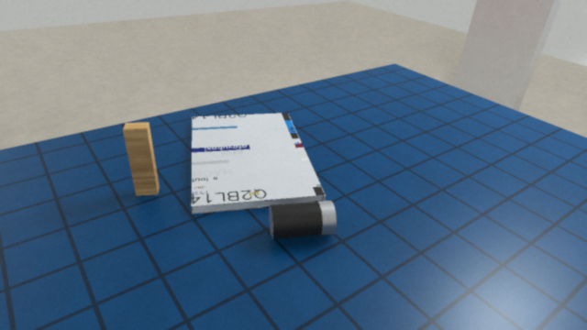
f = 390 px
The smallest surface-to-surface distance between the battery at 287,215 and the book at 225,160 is 2.7 cm.
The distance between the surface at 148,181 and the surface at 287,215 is 16.1 cm.
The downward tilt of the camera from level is 33 degrees.
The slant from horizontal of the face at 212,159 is 0 degrees.
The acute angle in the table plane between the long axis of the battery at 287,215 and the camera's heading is 78 degrees.
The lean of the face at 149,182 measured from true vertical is 0 degrees.
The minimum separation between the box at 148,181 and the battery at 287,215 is 13.0 cm.
